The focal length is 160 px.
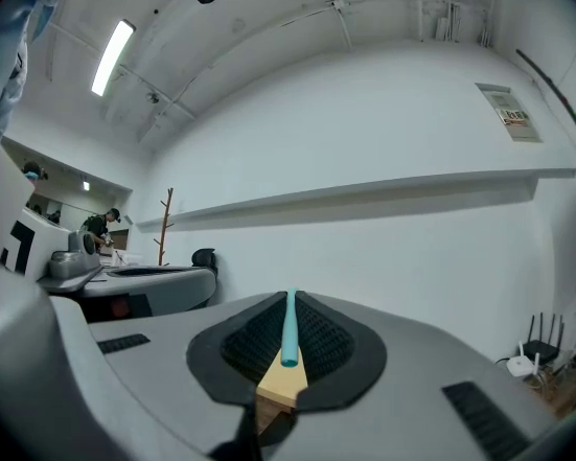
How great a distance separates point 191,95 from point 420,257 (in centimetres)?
305.9

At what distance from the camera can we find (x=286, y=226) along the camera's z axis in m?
1.09

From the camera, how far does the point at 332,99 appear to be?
927mm

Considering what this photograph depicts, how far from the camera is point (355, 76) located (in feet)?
2.85

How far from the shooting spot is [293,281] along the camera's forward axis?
3.292 ft

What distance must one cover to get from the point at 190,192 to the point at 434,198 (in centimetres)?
202.9

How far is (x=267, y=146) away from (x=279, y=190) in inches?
16.80

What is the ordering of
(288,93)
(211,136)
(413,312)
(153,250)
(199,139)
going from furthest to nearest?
(153,250)
(199,139)
(211,136)
(288,93)
(413,312)

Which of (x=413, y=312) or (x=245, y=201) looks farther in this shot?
(x=245, y=201)

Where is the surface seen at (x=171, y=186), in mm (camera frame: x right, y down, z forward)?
(-1516, -541, 1736)

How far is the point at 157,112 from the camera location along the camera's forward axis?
1.68 metres

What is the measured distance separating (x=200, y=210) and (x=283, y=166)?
0.90 m

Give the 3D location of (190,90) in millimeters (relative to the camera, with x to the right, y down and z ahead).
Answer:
(-1369, -1894, 1481)

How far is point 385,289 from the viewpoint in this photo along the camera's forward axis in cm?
76.5

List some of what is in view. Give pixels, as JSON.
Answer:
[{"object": "straw", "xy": [290, 330]}]

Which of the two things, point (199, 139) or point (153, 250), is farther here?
point (153, 250)

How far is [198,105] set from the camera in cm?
175.2

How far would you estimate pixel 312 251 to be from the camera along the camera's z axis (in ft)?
3.23
